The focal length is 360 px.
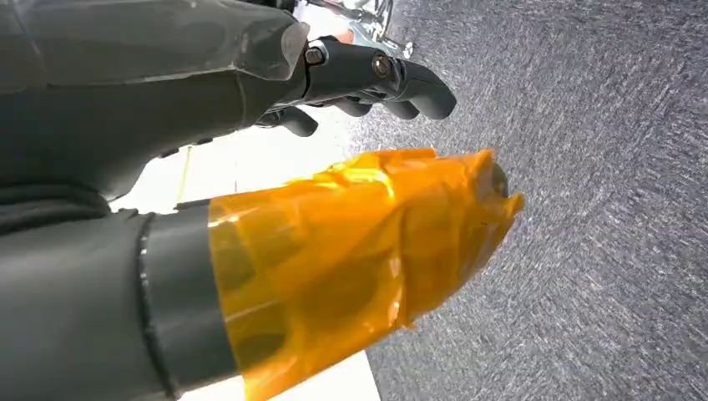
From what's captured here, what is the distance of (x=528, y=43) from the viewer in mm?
736

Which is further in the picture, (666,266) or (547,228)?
(547,228)

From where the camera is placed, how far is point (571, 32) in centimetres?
64.1

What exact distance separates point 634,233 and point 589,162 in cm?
13.6

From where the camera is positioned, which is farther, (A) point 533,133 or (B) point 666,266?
(A) point 533,133

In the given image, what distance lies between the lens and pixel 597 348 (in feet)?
1.83

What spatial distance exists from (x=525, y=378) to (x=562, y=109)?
1.677ft

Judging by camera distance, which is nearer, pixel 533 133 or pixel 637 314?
pixel 637 314

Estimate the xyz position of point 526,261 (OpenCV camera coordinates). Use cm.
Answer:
(32.8, 11.6, 70.3)

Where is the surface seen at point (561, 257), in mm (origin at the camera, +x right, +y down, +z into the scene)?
(358, 98, 633)

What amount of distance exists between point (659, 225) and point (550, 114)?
0.28 meters

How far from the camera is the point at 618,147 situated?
55.2 centimetres

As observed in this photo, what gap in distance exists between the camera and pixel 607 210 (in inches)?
22.07

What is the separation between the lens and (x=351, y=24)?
1.26 meters

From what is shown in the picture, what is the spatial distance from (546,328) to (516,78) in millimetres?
511

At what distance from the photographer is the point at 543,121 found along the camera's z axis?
2.257ft

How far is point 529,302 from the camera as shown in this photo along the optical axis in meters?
0.69

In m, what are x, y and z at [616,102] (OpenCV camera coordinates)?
(0.405, -0.158, 0.559)

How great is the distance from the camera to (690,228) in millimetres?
459

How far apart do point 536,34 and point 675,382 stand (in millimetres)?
631

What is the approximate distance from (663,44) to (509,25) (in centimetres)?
34.7
